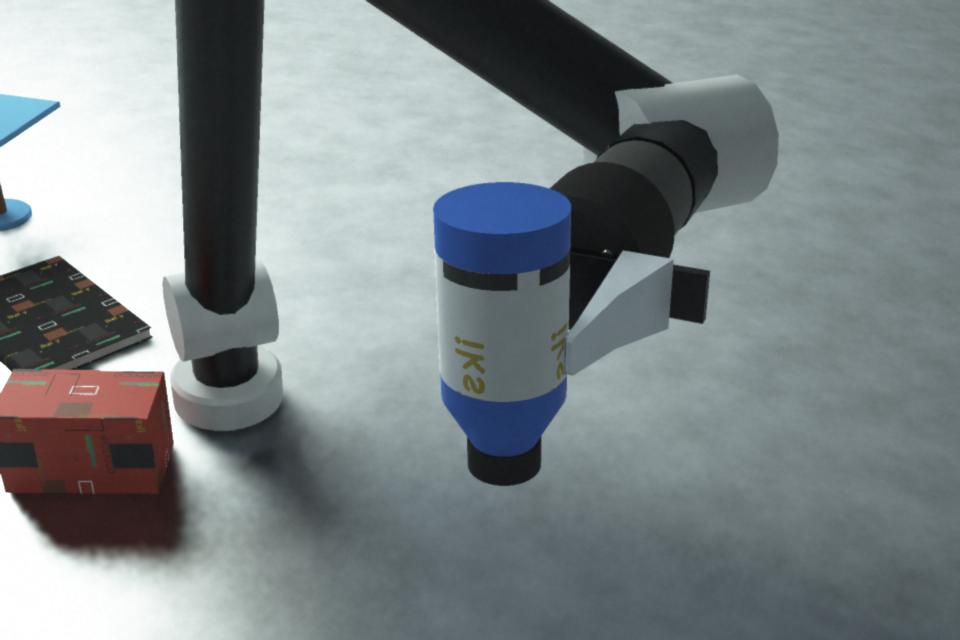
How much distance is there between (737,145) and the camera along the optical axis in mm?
566

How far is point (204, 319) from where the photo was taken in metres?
0.861

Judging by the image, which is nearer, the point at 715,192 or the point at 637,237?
the point at 637,237

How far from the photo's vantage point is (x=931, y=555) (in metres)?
0.838

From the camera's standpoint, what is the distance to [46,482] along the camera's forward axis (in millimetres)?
835

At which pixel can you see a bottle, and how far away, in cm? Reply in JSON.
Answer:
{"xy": [502, 320], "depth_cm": 36.7}

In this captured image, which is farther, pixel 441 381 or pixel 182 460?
pixel 182 460

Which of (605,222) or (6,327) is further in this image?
(6,327)

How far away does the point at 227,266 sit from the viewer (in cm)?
82.7

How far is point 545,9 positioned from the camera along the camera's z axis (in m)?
0.576

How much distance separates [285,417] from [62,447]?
195 millimetres

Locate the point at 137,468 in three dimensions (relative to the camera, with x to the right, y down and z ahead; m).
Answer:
(-0.272, 0.118, 0.832)

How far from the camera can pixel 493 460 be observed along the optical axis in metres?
0.408

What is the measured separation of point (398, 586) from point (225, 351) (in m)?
0.259

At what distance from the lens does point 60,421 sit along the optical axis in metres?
0.803

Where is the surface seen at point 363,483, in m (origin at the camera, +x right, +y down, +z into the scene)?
(-0.097, 0.136, 0.872)

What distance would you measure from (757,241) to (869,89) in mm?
641

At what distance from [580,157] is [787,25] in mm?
815
